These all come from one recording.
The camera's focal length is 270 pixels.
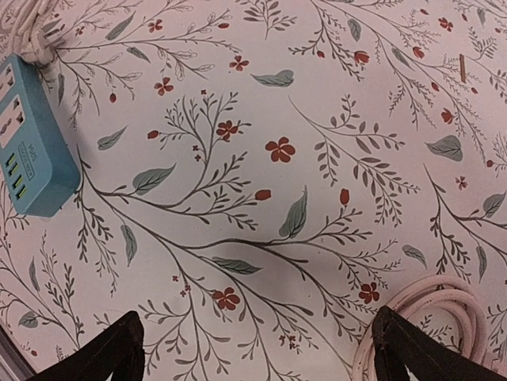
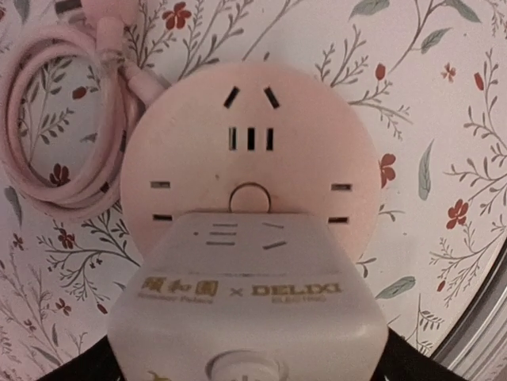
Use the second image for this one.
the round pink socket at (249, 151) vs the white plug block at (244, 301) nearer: The white plug block
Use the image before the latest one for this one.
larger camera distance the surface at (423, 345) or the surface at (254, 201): The surface at (254, 201)
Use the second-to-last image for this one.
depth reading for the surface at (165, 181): 164 millimetres
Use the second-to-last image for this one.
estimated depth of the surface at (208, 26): 178 millimetres
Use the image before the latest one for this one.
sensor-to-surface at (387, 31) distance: 171 millimetres
